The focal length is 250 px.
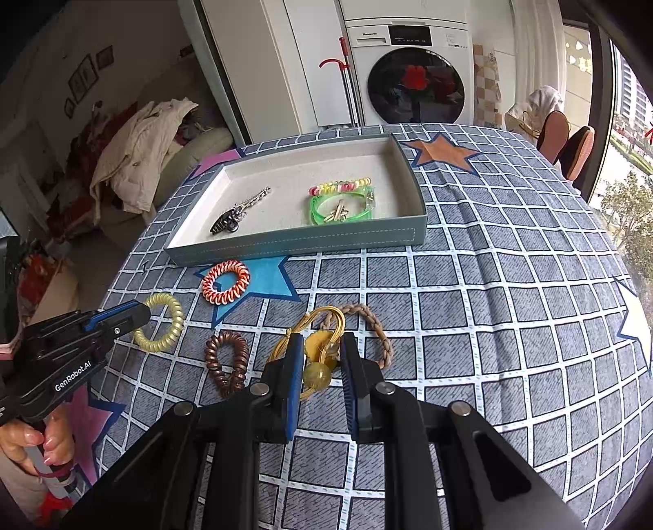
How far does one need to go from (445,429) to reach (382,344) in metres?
0.112

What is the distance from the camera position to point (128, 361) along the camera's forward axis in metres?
0.213

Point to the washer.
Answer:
[411, 65]

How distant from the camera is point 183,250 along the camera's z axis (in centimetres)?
25.6

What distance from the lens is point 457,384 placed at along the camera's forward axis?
143mm

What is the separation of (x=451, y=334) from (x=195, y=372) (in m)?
0.215

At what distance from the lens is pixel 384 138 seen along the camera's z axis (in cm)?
33.0

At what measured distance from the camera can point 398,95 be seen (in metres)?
0.950

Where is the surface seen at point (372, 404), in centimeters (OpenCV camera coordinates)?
(1.6, 4.0, 7.1)

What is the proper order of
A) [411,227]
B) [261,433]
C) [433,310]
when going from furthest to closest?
1. [411,227]
2. [433,310]
3. [261,433]

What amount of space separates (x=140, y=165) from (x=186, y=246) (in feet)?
3.260

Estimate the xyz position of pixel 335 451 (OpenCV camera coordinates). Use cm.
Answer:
(1.0, 11.3, 13.6)

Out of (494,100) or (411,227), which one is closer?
(411,227)

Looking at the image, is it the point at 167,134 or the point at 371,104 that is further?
the point at 371,104

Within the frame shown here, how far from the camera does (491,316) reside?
0.548 feet

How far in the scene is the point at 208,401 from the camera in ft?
0.566

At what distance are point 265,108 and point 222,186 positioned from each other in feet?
2.655

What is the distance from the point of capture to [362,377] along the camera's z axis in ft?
0.264
